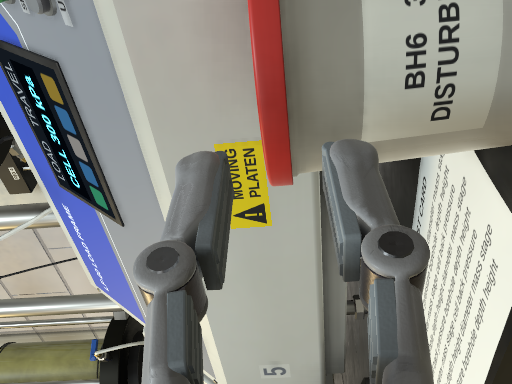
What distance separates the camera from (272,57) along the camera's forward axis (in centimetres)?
13.8

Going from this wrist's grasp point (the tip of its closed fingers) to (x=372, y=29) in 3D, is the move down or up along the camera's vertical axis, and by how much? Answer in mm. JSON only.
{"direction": "up", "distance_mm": 48}

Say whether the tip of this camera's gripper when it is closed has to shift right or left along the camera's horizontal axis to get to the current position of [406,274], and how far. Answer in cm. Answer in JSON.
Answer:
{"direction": "right", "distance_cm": 2.2}

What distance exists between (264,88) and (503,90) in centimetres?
7.4

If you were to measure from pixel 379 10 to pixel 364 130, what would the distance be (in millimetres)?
37

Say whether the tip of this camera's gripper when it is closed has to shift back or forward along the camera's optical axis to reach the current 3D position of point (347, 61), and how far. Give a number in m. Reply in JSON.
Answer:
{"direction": "forward", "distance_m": 0.022}

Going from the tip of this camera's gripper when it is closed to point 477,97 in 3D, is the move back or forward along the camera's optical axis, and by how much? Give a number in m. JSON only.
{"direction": "forward", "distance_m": 0.029}

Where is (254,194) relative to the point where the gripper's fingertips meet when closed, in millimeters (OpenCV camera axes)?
(-6, 1, 185)

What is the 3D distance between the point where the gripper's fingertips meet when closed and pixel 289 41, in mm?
49

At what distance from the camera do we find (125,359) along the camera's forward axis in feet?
3.149

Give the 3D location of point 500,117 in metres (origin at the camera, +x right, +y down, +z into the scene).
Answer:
(0.079, -0.024, 0.156)

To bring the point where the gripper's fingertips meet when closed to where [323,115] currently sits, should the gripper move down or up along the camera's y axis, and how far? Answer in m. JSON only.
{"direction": "up", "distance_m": 0.025}

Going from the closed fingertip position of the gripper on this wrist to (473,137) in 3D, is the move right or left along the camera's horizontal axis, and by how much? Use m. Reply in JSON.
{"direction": "right", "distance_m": 0.069}

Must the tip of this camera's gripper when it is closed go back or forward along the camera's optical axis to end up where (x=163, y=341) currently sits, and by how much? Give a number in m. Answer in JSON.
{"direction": "back", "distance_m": 0.037}

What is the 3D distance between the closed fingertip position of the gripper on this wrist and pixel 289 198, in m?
0.188

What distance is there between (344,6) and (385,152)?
2.10 inches

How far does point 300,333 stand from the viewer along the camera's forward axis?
40.7 cm

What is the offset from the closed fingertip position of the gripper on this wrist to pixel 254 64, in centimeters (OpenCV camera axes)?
(-0.6, -3.8, 1.9)

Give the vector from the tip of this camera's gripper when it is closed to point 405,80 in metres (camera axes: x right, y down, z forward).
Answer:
(0.040, -0.035, 0.025)

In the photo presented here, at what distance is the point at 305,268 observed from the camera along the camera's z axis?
1.155 ft
